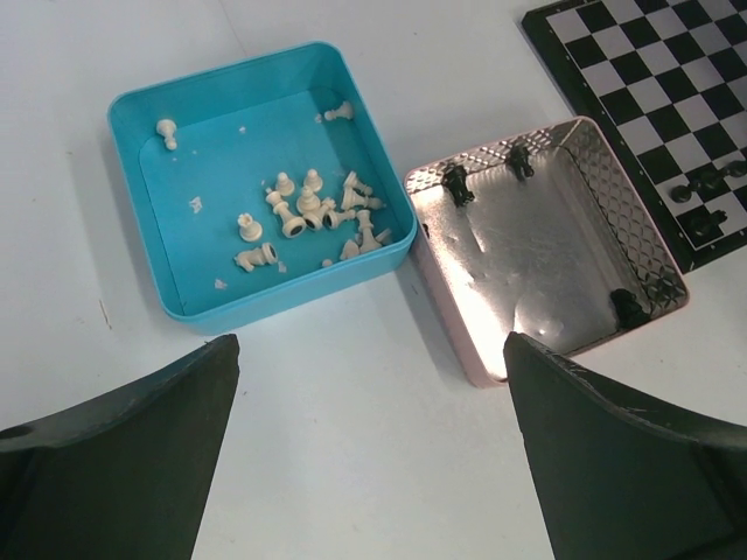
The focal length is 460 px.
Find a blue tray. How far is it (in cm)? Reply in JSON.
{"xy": [245, 116], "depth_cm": 39.5}
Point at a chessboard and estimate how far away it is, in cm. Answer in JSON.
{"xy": [655, 69], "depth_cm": 42.4}
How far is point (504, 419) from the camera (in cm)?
34.3
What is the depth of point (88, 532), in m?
0.07
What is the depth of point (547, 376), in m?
0.11
